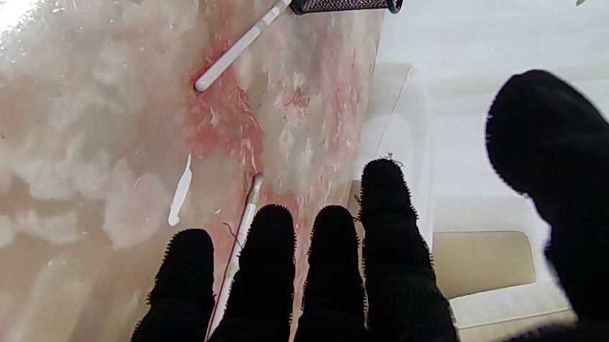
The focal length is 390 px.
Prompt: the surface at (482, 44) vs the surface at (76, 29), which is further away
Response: the surface at (482, 44)

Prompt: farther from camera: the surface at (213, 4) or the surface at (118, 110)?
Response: the surface at (213, 4)

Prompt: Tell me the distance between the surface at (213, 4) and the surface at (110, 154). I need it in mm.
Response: 126 mm

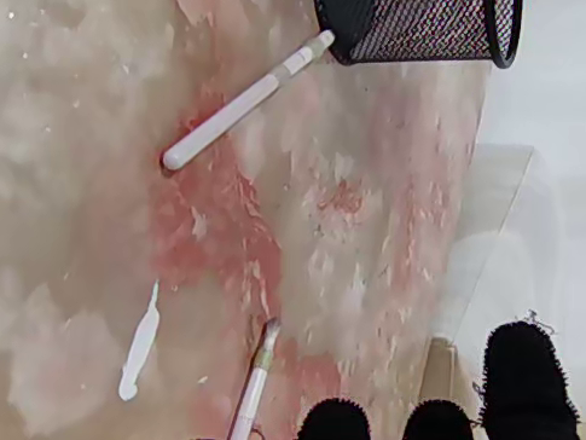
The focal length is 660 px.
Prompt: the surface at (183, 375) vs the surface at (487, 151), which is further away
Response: the surface at (487, 151)

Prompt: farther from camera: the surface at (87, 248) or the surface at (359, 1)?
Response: the surface at (359, 1)

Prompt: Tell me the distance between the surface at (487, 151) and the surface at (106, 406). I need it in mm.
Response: 576 mm

